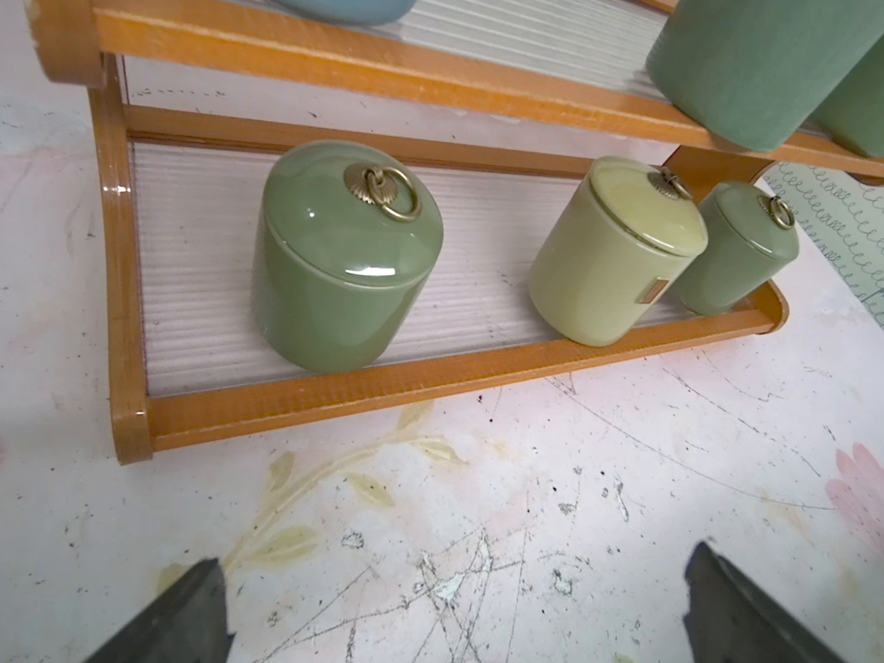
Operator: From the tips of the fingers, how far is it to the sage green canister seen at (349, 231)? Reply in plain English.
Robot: The gap from the gripper tips to the sage green canister seen at (349, 231) is around 0.124 m.
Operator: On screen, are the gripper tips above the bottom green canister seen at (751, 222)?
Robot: No.
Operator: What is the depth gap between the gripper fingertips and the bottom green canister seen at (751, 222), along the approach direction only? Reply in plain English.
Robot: Projected onto the approach axis, the distance from the fingertips to the bottom green canister seen at (751, 222) comes to 0.267 m.
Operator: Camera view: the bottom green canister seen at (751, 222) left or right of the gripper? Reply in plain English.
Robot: The side of the gripper that the bottom green canister seen at (751, 222) is on is the right.
